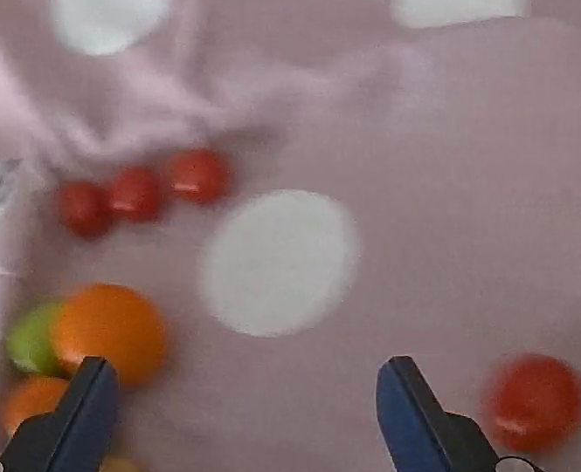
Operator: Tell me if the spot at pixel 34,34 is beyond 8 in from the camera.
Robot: Yep.
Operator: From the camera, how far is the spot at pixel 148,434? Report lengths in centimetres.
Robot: 20.1 cm.
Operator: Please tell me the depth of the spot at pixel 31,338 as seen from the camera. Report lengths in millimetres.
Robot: 212 mm.
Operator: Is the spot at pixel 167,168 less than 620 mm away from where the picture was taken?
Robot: Yep.
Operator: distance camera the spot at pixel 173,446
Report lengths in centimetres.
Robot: 19.5 cm.
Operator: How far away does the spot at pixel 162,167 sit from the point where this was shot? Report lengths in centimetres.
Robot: 26.4 cm.
